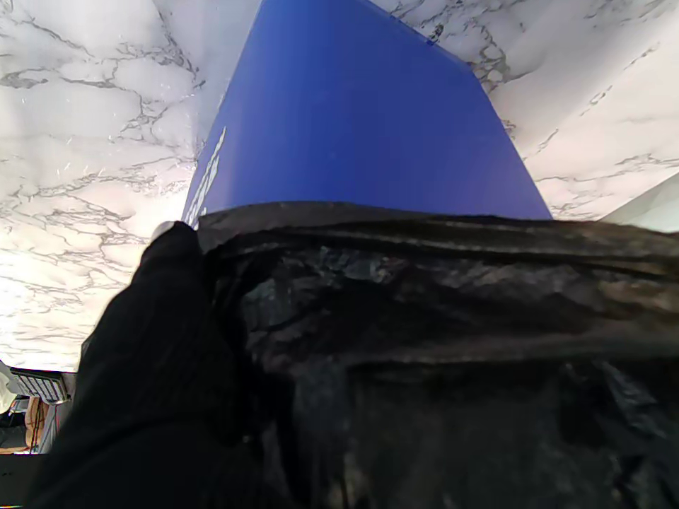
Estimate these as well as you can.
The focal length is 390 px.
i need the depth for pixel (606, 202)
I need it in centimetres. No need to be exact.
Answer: I'd estimate 40 centimetres.
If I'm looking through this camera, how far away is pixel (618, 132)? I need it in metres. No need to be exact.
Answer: 0.32 metres, roughly.
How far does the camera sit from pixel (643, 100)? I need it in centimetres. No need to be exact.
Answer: 30 centimetres.
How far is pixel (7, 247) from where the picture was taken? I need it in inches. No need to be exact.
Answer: It's roughly 16 inches from the lens.
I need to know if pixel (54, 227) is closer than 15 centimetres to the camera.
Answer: Nope
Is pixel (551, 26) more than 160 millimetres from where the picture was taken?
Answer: Yep
